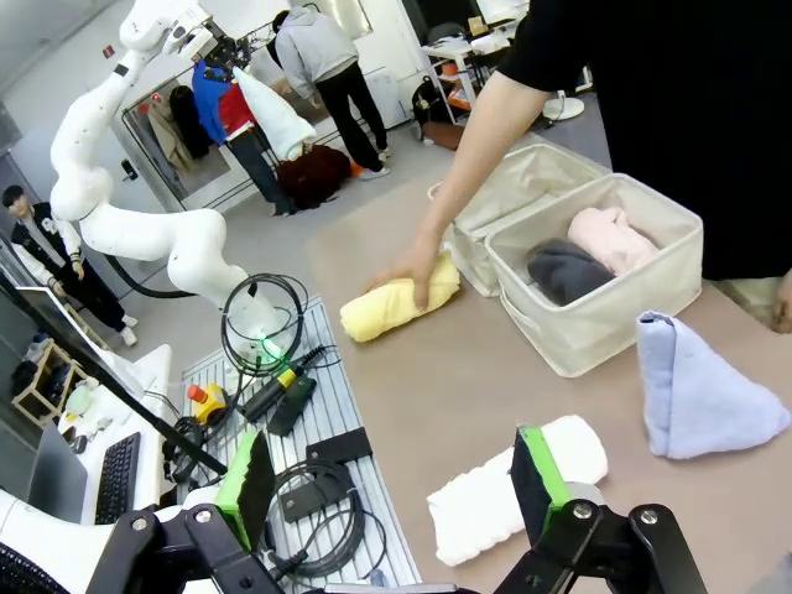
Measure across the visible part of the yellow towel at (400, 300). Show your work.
True span ≈ 22.0 cm
Opposite edges: (345, 330), (457, 271)
Span in the image = √((457 − 345)² + (330 − 271)²) = 127 px
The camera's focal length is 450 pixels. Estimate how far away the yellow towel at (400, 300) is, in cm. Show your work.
Distance from the camera = focal length × true span / span in the image = 450 × 22.0 / 127 = 78.0 cm
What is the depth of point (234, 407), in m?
1.01
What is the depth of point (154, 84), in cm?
339.1
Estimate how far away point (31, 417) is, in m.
2.14
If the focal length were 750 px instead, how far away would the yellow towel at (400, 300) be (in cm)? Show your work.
Distance from the camera = focal length × true span / span in the image = 750 × 22.0 / 127 = 129.9 cm
